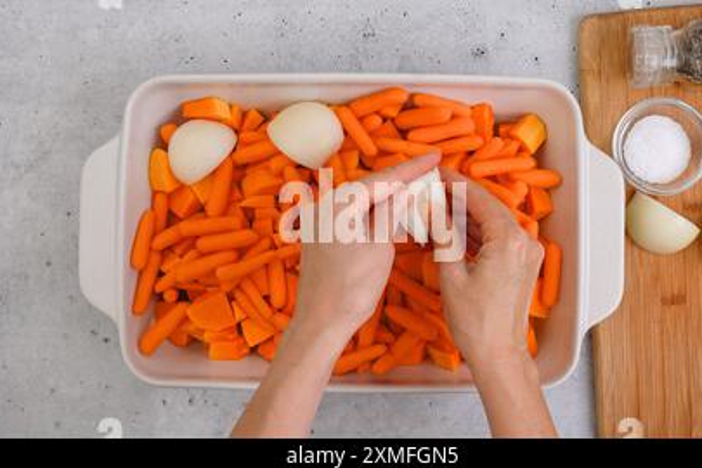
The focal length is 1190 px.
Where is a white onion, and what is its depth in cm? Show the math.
Location: (657, 226)
Edge pixels: (628, 210), (689, 243)
Size in the image = sqrt((689 - 628)**2 + (243 - 210)**2) = 69 px
Actual size ~ 5.2 cm
Distance from the camera = focal length * actual size / size in the image = 1190 * 5.2 / 69 = 89.7 cm
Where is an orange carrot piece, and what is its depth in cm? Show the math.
Location: (442, 130)
Edge pixels: (408, 137), (474, 123)
Size in the image = sqrt((474 - 408)**2 + (137 - 123)**2) = 67 px
Actual size ~ 4.8 cm
Distance from the camera = focal length * actual size / size in the image = 1190 * 4.8 / 67 = 85.3 cm
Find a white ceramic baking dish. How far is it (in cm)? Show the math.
Location: (278, 91)
Edge pixels: (80, 215), (621, 215)
Size in the image = 621 - 80 = 541 px
Actual size ~ 39.0 cm
Distance from the camera = focal length * actual size / size in the image = 1190 * 39.0 / 541 = 85.8 cm
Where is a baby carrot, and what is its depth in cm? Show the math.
Location: (501, 167)
Edge pixels: (468, 170), (536, 163)
Size in the image = sqrt((536 - 468)**2 + (170 - 163)**2) = 68 px
Actual size ~ 4.8 cm
Distance from the camera = focal length * actual size / size in the image = 1190 * 4.8 / 68 = 84.0 cm
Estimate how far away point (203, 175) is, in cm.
86.3
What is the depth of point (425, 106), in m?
0.844
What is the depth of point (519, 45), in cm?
93.7
